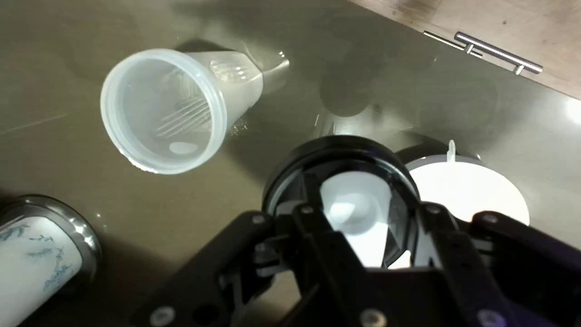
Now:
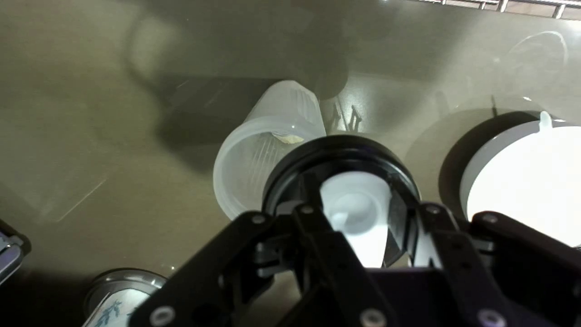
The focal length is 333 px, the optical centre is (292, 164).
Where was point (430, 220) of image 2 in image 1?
on the gripper
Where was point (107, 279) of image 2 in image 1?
[26, 200]
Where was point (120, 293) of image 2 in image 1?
[34, 218]
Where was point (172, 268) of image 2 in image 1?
[93, 209]
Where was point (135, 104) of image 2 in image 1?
[95, 36]
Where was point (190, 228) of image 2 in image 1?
[119, 174]
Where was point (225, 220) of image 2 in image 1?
[154, 175]
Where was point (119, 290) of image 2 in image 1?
[34, 215]
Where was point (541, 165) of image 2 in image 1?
[444, 195]
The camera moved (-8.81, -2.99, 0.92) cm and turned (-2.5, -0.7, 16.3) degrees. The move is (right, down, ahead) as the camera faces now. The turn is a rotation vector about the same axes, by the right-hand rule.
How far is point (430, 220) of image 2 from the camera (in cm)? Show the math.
In image 1: it moves with the camera, so can't triangulate
Estimated depth ≈ 12.2 cm
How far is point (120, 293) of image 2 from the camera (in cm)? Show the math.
In image 1: (34, 218)
Lens distortion: small
With the camera's turn undone = (34, 218) rotated by (2.5, 0.7, -16.3) degrees = (66, 271)
Shift in x = 66 - 120 = -54 px
Pixels from centre = 66 - 292 = -226 px
Depth = (focal length · move right - pixels from centre · move ahead) / shift = (333 · (-8.81) - (-226) · 0.92) / (-54) = (-2933.73 - (-207.92)) / (-54) = -2725.81 / (-54) = 50.5 cm
